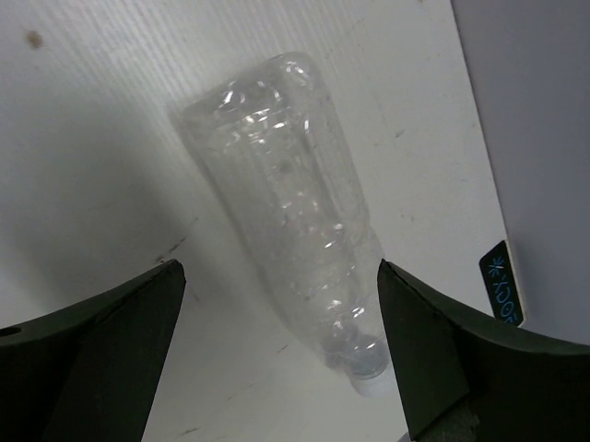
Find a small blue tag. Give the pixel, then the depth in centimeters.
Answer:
[501,281], 32.4 centimeters

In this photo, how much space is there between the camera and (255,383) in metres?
0.25

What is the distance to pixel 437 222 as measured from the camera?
0.27 meters

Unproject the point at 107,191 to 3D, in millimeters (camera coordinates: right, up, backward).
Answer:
(-92, 17, -175)

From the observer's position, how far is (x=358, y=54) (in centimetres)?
20.7

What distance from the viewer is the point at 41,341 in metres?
0.07

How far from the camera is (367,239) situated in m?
0.24

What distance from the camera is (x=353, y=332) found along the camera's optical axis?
0.851 ft

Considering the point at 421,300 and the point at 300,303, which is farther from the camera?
the point at 300,303

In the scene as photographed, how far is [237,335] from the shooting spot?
0.753ft

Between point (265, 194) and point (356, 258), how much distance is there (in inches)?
3.10

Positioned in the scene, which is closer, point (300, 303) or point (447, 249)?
point (300, 303)

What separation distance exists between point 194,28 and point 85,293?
0.14 metres

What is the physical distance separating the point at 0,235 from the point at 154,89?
9.7 centimetres

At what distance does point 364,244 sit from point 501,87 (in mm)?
136

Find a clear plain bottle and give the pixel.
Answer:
(290,203)

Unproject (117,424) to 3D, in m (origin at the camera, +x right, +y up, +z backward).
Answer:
(-0.048, -0.053, -0.095)

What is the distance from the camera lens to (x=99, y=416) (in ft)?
0.28

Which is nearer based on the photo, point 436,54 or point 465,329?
point 465,329
